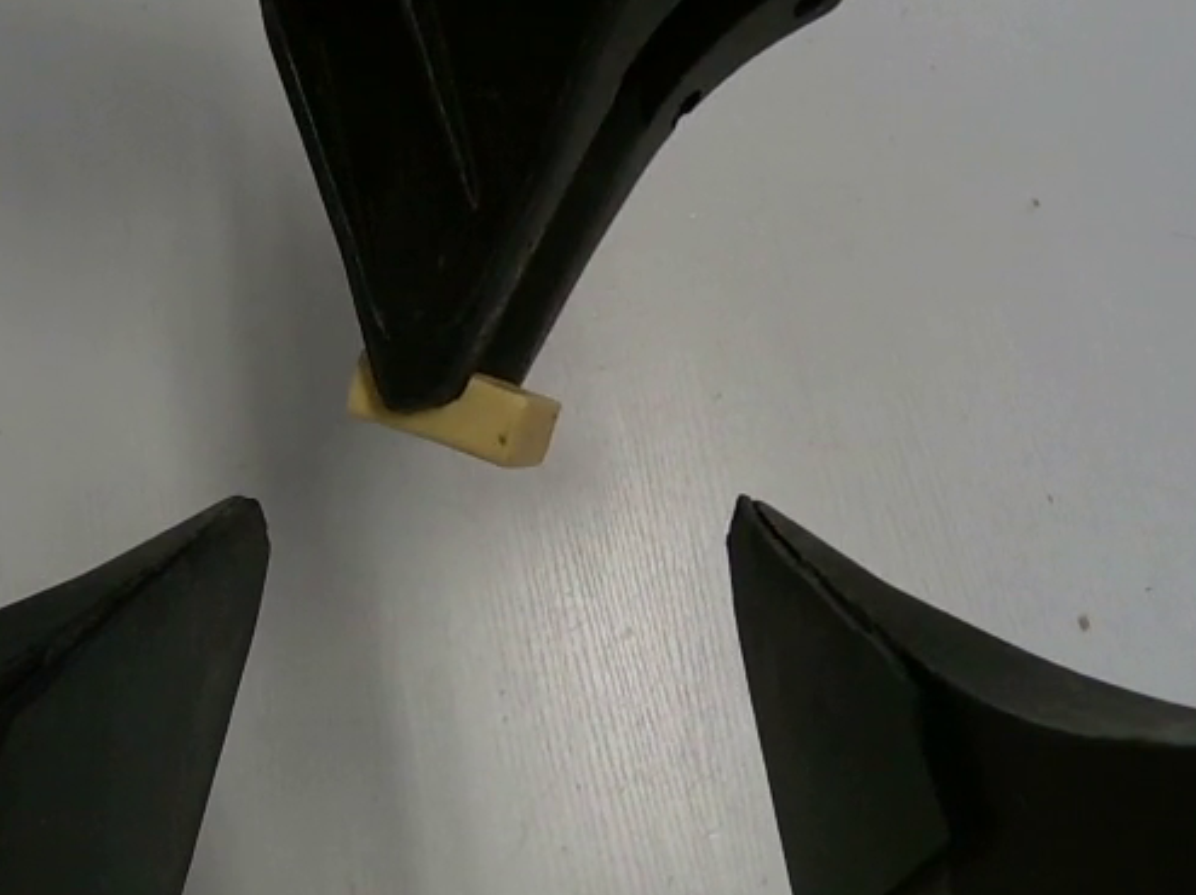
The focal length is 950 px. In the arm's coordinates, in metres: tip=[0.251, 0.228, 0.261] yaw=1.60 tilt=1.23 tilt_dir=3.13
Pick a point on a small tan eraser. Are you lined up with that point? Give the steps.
Small tan eraser: pixel (499, 422)
Where the gripper would land, going straight down: (447, 663)
Offset right in the picture ≈ 0.001 m
Offset up in the picture ≈ 0.018 m
Picture right, in the arm's axes = (cos(yaw), sin(yaw)) = (cos(1.60), sin(1.60)) = (-0.029, 1.000)
Picture up, in the arm's axes = (-sin(yaw), cos(yaw)) = (-1.000, -0.029)
Move = offset right × picture right + offset up × picture up = 0.001 × (-0.029, 1.000) + 0.018 × (-1.000, -0.029) = (-0.018, 0.000) m
New position = tip + move = (0.251, 0.228) + (-0.018, 0.000) = (0.233, 0.228) m
Length of the move = √((-0.018)² + 0.000²) = 0.018 m
Lined up (within 0.02 m)? 0.018 < 0.02, so yes
